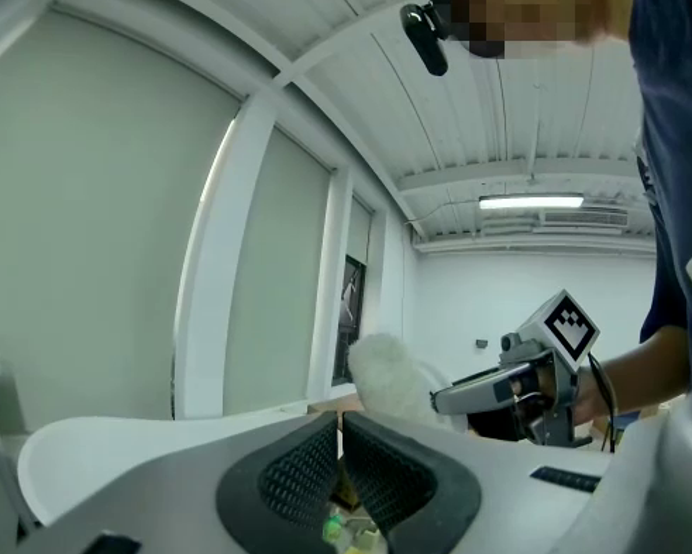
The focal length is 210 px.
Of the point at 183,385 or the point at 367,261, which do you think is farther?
the point at 367,261

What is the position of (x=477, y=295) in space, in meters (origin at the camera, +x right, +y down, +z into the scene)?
(1.886, 0.220, 2.814)

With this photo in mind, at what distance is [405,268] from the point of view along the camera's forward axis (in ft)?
9.220

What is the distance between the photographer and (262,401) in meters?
1.193

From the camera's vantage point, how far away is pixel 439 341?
290.2 cm

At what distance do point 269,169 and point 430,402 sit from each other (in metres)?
1.564

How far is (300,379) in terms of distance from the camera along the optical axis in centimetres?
148.6

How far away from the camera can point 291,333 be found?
1.443 meters

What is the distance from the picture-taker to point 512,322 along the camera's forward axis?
246.0cm

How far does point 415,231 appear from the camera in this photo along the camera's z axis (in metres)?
3.207

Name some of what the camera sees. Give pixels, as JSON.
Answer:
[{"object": "duster", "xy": [389, 371]}]

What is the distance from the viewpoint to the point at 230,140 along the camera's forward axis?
1.042 metres

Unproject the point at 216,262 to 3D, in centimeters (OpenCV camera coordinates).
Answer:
(-61.4, -8.1, 92.3)

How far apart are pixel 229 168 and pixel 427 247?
2.796 metres

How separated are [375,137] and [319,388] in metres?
2.183

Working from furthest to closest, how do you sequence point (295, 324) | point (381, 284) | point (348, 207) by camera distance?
point (381, 284), point (348, 207), point (295, 324)

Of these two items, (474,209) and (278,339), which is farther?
(474,209)

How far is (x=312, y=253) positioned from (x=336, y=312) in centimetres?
49.7
